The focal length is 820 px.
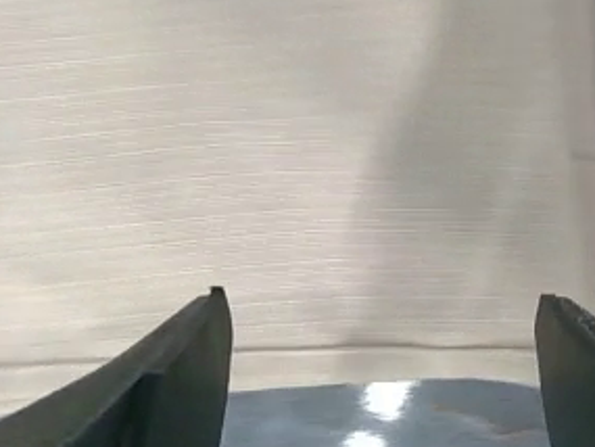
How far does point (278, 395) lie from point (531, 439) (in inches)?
2.97

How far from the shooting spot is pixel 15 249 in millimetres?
236

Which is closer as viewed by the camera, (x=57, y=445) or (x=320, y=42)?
(x=57, y=445)

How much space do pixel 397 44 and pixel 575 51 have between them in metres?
0.047

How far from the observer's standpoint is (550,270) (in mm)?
222

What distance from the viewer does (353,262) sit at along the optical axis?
0.228 m

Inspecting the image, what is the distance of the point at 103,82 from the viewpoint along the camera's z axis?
221 millimetres

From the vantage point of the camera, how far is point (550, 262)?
0.727 feet

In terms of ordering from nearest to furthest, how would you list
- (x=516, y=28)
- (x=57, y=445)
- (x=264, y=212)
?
(x=57, y=445) < (x=516, y=28) < (x=264, y=212)

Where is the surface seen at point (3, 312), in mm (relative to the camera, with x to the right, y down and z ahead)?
(-82, 25, 242)

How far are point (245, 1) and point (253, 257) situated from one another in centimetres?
6.9

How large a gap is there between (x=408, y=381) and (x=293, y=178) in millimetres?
68

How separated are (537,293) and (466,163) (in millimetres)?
43

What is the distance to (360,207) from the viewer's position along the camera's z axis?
223 millimetres

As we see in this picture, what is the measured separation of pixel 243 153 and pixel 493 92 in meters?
0.069

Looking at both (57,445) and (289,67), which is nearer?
(57,445)

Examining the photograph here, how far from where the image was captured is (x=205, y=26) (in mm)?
215

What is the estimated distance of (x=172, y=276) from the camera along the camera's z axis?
0.234 metres

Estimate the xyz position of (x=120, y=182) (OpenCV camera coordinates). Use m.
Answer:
(-0.047, -0.011, 0.228)

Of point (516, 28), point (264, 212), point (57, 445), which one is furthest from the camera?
point (264, 212)

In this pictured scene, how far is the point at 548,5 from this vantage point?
20.4cm

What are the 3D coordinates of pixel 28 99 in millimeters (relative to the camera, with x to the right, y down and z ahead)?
(-70, -33, 224)
